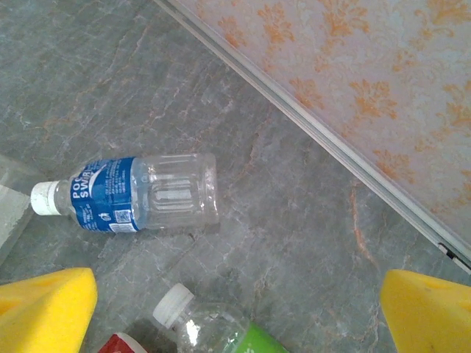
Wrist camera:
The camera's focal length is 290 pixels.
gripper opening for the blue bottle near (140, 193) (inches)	2.5
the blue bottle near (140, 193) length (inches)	6.3
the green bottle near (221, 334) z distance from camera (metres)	0.209
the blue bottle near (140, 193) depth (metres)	0.240
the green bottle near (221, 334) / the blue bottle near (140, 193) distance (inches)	5.0
